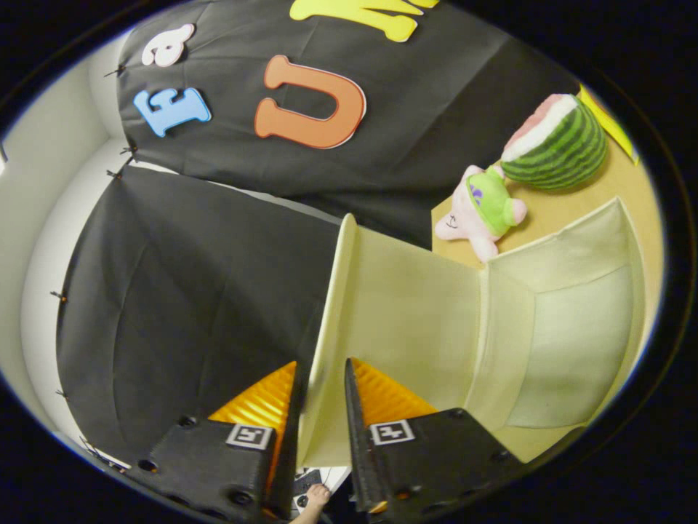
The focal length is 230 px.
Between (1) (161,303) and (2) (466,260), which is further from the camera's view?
(1) (161,303)

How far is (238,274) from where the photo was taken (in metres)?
0.728

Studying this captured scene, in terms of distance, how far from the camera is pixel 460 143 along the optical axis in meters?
0.479

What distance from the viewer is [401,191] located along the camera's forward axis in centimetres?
68.6

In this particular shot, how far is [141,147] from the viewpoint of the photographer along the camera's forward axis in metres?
0.543

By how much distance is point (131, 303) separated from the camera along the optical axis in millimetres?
557

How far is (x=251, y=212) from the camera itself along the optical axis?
0.774 meters

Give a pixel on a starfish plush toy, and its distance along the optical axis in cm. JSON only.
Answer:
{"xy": [480, 211], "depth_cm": 36.9}

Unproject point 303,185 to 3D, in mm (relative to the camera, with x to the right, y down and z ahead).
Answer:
(-142, -285, 716)

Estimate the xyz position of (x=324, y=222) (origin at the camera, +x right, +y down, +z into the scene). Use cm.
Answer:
(-8.7, -16.7, 84.7)

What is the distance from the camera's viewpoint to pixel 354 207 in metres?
0.797

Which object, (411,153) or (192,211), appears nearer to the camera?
(411,153)

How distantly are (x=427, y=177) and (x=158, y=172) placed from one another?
3.420 feet

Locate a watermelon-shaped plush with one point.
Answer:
[552,145]

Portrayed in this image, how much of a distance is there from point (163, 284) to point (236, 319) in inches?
12.20

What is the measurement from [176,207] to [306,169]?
0.528 meters

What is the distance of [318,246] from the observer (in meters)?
0.826

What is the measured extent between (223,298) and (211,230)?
0.280 metres

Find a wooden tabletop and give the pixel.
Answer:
[611, 189]

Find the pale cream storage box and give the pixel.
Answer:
[574, 342]
